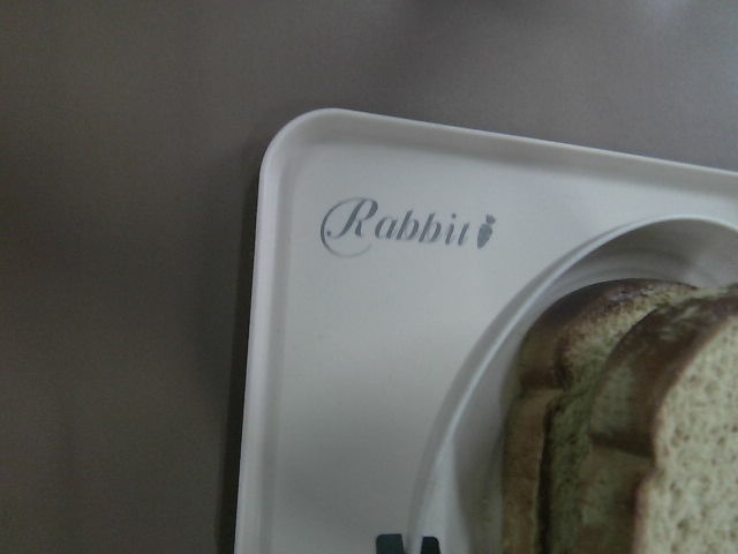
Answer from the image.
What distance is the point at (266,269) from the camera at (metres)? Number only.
0.229

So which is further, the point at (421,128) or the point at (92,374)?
point at (421,128)

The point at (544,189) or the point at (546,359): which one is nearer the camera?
point at (546,359)

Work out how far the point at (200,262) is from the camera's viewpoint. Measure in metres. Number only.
0.226

